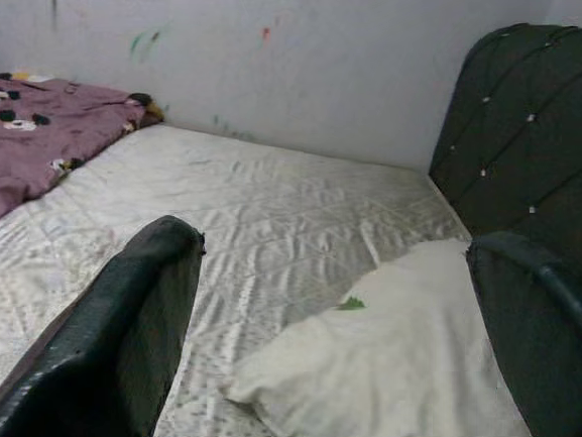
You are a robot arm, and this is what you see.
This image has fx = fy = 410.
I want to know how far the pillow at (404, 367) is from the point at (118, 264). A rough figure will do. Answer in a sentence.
The straight-line distance between the pillow at (404, 367) and the point at (118, 264) is 433 mm.
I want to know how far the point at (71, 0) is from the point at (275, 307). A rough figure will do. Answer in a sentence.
The straight-line distance between the point at (71, 0) and the point at (275, 307) is 1316 mm.
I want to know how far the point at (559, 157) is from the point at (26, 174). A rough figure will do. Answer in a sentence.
The straight-line distance between the point at (559, 157) and the point at (26, 174) is 1163 mm.
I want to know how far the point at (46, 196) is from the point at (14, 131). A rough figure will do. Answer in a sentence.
The straight-line distance between the point at (46, 196) and the point at (14, 131) is 376 mm.
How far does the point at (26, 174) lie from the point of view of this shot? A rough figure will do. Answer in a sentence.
The image puts the point at (26, 174) at a depth of 963 mm.
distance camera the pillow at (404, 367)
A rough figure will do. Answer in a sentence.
The pillow at (404, 367) appears at a camera distance of 446 mm.
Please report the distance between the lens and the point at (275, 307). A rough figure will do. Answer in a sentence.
The distance between the lens and the point at (275, 307) is 733 mm.
